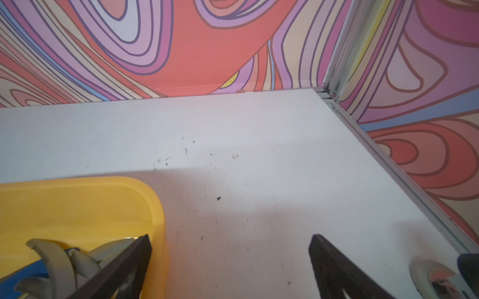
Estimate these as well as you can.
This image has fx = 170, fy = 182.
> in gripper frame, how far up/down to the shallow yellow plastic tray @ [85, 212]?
The gripper's vertical error to the shallow yellow plastic tray @ [85, 212], expressed in its own frame, is 2.9 centimeters down.
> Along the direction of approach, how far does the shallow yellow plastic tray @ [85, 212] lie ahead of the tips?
Only counting the approach direction, the shallow yellow plastic tray @ [85, 212] is forward of the fingertip plane by 5.0 centimeters.
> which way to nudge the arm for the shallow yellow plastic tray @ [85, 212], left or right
Measured against the claw, the shallow yellow plastic tray @ [85, 212] lies left.
